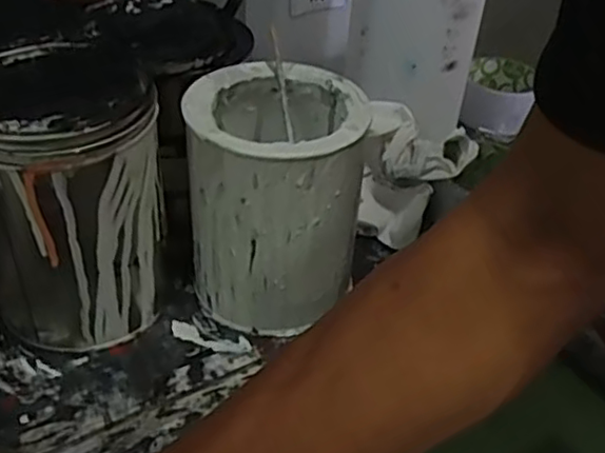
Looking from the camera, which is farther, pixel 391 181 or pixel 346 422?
pixel 391 181

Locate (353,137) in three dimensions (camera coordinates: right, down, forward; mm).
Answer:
(29, -50, 377)

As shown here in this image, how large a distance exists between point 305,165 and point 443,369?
131 mm

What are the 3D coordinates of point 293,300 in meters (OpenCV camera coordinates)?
(-0.005, 0.046, 0.427)

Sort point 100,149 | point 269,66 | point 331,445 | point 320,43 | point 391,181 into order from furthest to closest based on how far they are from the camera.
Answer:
point 320,43 > point 391,181 > point 269,66 > point 100,149 > point 331,445

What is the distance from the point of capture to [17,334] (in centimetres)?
44.2

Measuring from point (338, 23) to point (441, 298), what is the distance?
388mm

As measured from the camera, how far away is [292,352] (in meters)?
0.320

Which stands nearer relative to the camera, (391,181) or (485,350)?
(485,350)

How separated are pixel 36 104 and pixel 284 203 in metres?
0.137

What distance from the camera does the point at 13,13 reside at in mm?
458

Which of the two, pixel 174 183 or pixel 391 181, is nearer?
pixel 174 183

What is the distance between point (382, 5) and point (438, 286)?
0.275 meters

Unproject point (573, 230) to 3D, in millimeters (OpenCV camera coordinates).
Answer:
(123, 2, 303)

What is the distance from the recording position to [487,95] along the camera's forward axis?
624 mm

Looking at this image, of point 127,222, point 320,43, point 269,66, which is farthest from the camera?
point 320,43

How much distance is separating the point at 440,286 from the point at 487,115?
37.6 cm

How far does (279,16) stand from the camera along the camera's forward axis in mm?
591

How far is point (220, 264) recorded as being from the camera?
41.8cm

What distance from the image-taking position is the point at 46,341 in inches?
16.97

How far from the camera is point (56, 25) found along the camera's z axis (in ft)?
1.457

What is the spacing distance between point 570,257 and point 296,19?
0.380 m

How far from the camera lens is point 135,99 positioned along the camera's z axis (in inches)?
14.31
